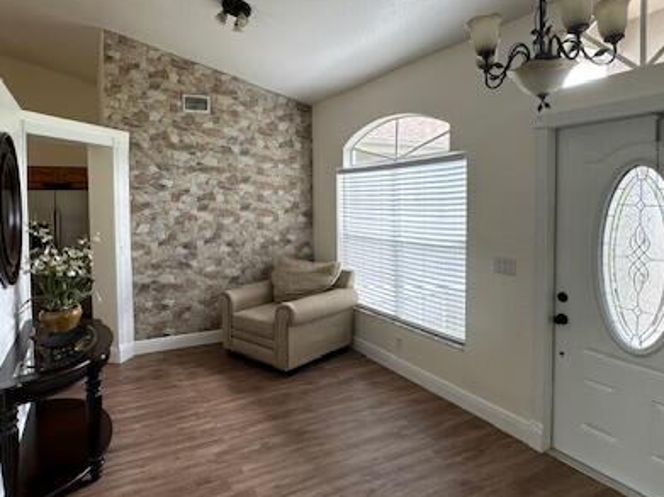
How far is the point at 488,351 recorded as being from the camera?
329cm

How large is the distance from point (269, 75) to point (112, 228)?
219cm

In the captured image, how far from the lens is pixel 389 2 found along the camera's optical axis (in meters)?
2.81

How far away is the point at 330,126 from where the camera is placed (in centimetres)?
497

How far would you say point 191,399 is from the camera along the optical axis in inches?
140

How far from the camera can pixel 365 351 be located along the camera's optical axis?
15.1ft

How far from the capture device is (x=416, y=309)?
158 inches

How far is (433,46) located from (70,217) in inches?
170

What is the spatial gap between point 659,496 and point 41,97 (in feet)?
24.5

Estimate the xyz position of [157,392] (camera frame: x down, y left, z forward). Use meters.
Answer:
(1.17, 1.45, 3.65)

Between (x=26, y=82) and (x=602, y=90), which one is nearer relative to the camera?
(x=602, y=90)

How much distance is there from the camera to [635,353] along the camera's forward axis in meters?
2.54

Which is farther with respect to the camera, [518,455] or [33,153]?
[33,153]

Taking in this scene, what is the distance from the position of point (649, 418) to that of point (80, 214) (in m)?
5.42

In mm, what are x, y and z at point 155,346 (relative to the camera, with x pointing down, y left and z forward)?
(1000, 1844, 4568)

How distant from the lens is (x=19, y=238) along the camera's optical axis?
2.76 meters

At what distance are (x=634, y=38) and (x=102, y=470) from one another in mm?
3823

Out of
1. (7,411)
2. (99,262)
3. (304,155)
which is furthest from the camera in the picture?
(304,155)

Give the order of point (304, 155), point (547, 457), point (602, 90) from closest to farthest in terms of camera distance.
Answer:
point (602, 90)
point (547, 457)
point (304, 155)

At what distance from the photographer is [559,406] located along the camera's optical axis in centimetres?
295

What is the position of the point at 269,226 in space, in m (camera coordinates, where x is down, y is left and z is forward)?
(-0.28, 0.76, 5.16)

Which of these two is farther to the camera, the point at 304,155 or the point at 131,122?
the point at 304,155

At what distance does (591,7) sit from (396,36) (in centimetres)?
195
